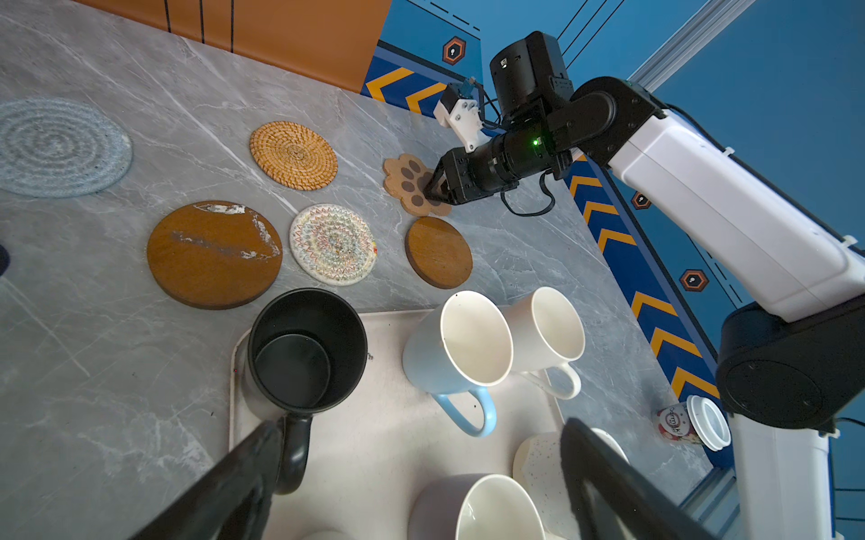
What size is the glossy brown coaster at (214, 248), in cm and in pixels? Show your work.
Physical span ≈ 10.9 cm
Opposite edges: (214, 200), (214, 309)
Span in the image = 309 − 200 = 109 px
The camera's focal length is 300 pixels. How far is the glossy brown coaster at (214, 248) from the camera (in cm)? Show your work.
Distance from the camera = focal length × physical span ÷ span in the image = 300 × 10.9 ÷ 109 = 30.0 cm
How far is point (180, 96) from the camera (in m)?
0.36
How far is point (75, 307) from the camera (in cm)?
23.5
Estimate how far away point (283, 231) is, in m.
0.35
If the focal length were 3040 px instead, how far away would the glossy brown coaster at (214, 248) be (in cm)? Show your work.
Distance from the camera = focal length × physical span ÷ span in the image = 3040 × 10.9 ÷ 109 = 304.0 cm
